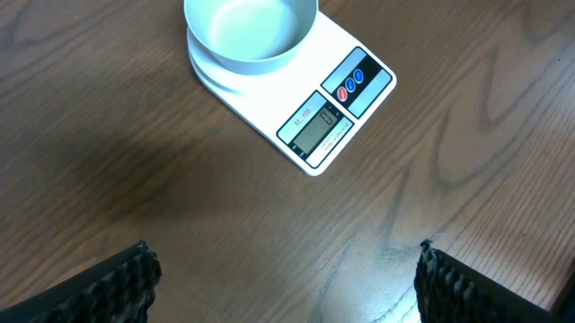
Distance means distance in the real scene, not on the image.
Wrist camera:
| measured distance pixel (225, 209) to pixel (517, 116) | 35.3 cm |
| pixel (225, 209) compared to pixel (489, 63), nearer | pixel (225, 209) |
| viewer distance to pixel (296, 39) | 29.6 cm |
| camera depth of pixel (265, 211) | 30.1 cm |
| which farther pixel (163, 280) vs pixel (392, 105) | pixel (392, 105) |
